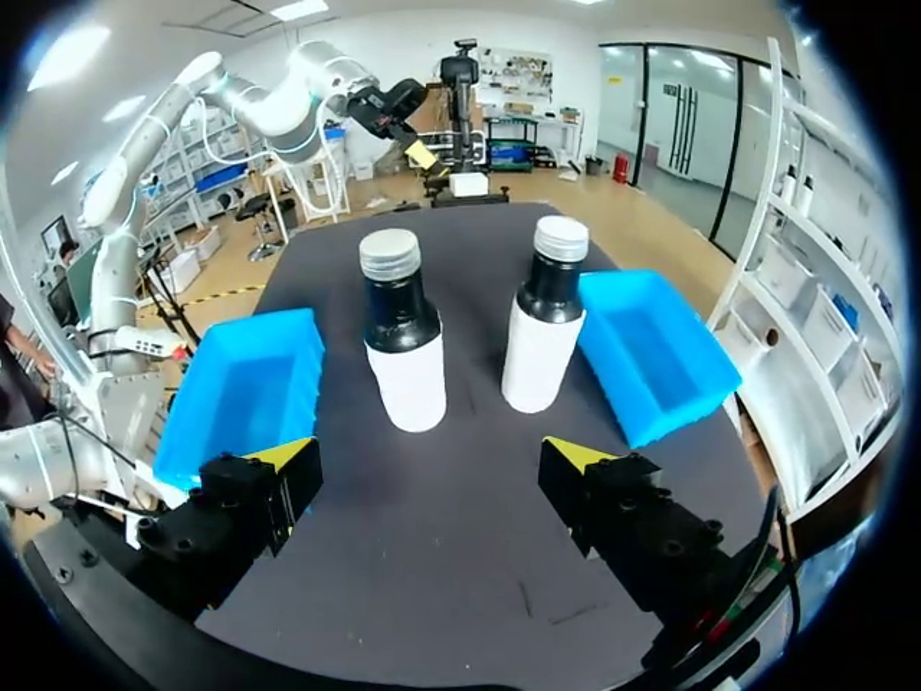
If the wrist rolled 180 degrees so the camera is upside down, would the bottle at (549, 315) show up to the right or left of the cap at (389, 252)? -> Left
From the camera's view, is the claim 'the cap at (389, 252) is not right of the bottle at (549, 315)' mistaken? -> No
